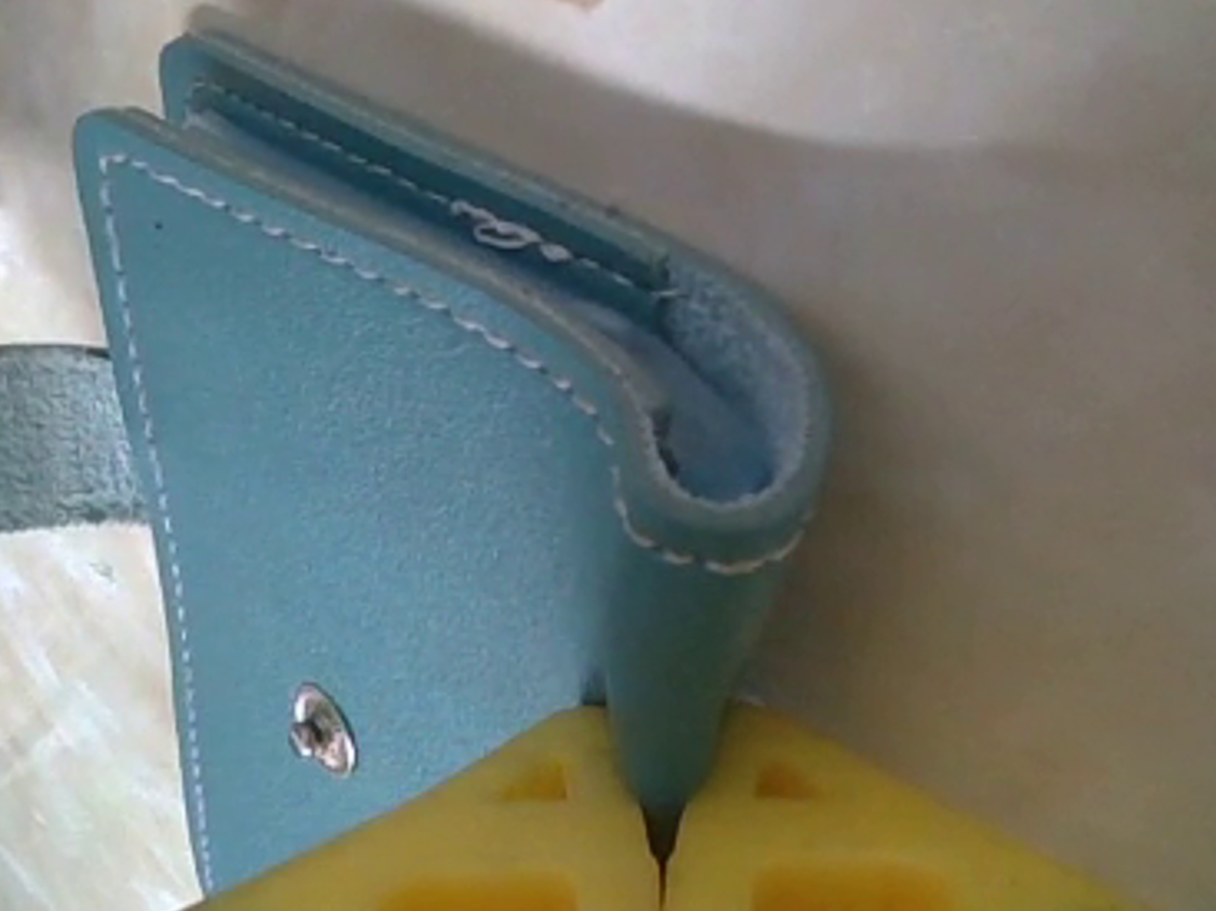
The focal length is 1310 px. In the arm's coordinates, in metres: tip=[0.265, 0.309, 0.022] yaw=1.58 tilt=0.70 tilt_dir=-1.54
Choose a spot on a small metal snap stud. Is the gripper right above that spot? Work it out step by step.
Small metal snap stud: at (319, 727)
Spot straight below the gripper: (767, 694)
Offset right in the picture ≈ -0.036 m
Offset up in the picture ≈ -0.013 m
Picture right, in the arm's axes = (cos(yaw), sin(yaw)) = (cos(1.58), sin(1.58)) = (-0.009, 1.000)
Picture up, in the arm's axes = (-sin(yaw), cos(yaw)) = (-1.000, -0.009)
Move = offset right · picture right + offset up · picture up = -0.036 · (-0.009, 1.000) + (-0.013) · (-1.000, -0.009) = (0.013, -0.036) m
New position = tip + move = (0.265, 0.309) + (0.013, -0.036) = (0.278, 0.273) m
Distance to move = √(0.013² + (-0.036)²) = 0.038 m
Lined up (within 0.02 m)? 0.038 ≥ 0.02, so no
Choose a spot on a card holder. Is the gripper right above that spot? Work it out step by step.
Card holder: at (429, 482)
Spot straight below the gripper: (767, 694)
Offset right in the picture ≈ -0.018 m
Offset up in the picture ≈ 0.020 m
Picture right, in the arm's axes = (cos(yaw), sin(yaw)) = (cos(1.58), sin(1.58)) = (-0.009, 1.000)
Picture up, in the arm's axes = (-sin(yaw), cos(yaw)) = (-1.000, -0.009)
Move = offset right · picture right + offset up · picture up = -0.018 · (-0.009, 1.000) + 0.020 · (-1.000, -0.009) = (-0.020, -0.018) m
New position = tip + move = (0.265, 0.309) + (-0.020, -0.018) = (0.245, 0.291) m
Distance to move = √((-0.020)² + (-0.018)²) = 0.027 m
Lined up (within 0.02 m)? 0.027 ≥ 0.02, so no
